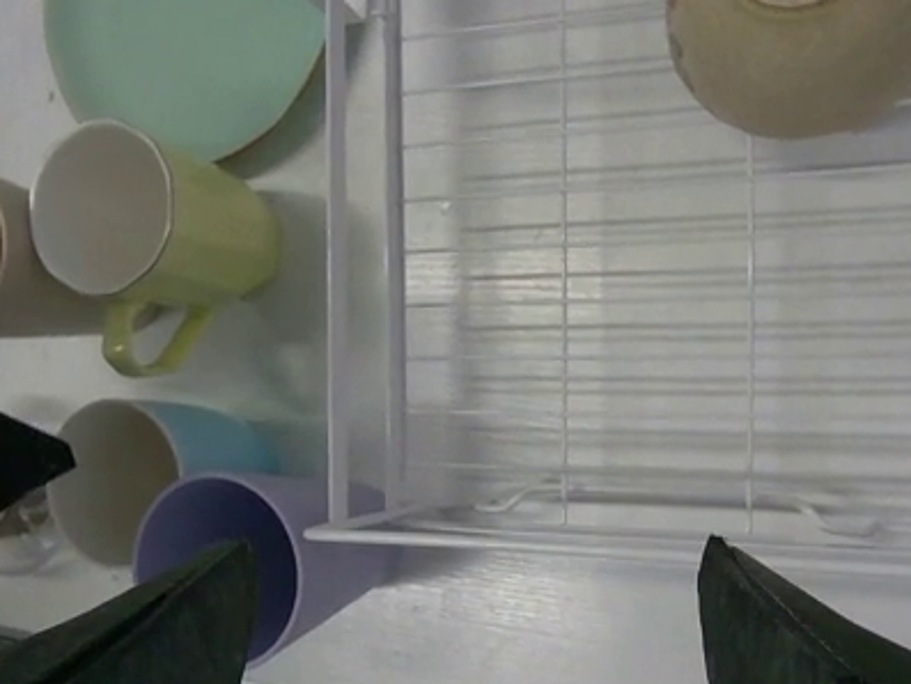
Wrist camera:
Operator: To get to the smooth blue cup near 136,448, does the tan cup near 804,8 need to travel up or down in the frame?
Robot: Down
Operator: If you use the lavender cup near 310,581 as a reference, is the smooth blue cup near 136,448 on the left or the right in the photo?
Robot: Left
Operator: Which horizontal direction in the frame leads the lavender cup near 310,581 to the tan cup near 804,8?
Robot: Right
Operator: Would you say the smooth blue cup near 136,448 is closer to the viewer than the tan cup near 804,8, or farther from the viewer?
Robot: Farther
Operator: Is advancing the gripper 65 mm too little to take its fingertips up to the lavender cup near 310,581? (yes/no)
Robot: Yes
